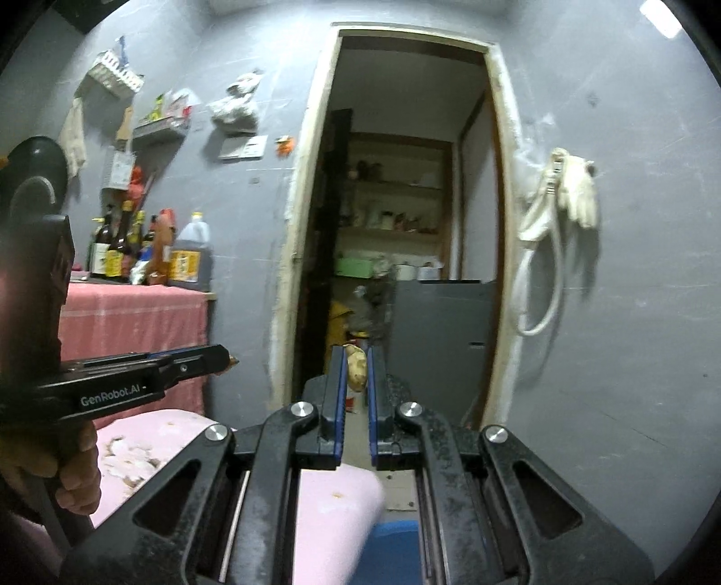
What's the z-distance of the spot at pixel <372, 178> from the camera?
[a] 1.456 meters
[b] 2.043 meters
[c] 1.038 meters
b
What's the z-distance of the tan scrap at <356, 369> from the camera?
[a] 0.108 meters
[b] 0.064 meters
a
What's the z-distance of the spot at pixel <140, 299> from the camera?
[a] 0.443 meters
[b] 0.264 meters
a
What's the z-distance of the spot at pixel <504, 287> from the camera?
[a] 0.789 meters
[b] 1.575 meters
a
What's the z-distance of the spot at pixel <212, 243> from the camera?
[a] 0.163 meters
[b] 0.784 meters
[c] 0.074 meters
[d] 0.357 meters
b
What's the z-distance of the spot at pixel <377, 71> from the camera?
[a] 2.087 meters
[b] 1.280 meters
b
